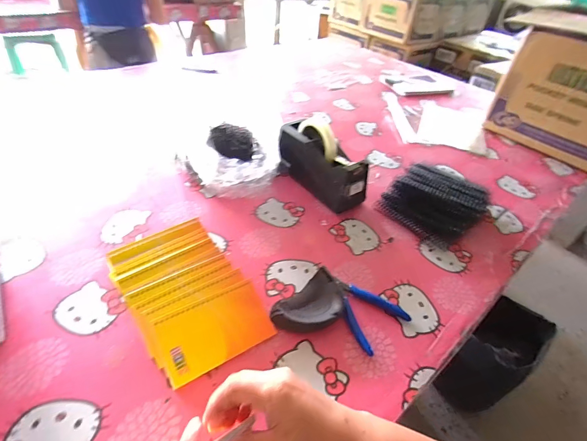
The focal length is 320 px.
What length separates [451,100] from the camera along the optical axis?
1.160 metres

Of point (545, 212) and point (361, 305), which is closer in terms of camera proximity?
point (361, 305)

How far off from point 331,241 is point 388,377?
22.6 centimetres

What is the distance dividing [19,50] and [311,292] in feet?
8.944

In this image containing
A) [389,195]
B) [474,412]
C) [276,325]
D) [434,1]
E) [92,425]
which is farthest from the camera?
[434,1]

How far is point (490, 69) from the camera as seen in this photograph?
66.31 inches

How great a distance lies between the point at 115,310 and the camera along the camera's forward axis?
42.2cm

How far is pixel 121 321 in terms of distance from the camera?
413 mm

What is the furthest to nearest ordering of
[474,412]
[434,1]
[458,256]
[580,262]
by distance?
[434,1], [580,262], [474,412], [458,256]

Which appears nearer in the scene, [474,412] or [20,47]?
[474,412]

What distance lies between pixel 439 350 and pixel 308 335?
0.171 m

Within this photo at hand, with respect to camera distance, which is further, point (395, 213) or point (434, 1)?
point (434, 1)

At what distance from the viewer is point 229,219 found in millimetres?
564

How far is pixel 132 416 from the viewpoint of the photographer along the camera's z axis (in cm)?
33.9

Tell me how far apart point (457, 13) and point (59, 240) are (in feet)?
9.074

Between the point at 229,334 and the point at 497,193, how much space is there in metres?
0.643

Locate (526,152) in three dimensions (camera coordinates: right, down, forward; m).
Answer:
(0.605, -0.176, 0.839)

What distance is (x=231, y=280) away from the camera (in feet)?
1.406

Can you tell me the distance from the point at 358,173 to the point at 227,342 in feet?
1.124

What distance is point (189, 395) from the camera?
1.168 ft

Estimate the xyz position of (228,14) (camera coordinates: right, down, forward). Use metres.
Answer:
(-0.397, -1.262, 1.986)

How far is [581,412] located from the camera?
46.66 inches

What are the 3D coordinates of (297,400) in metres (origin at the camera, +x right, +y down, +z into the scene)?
(0.003, 0.141, 0.254)
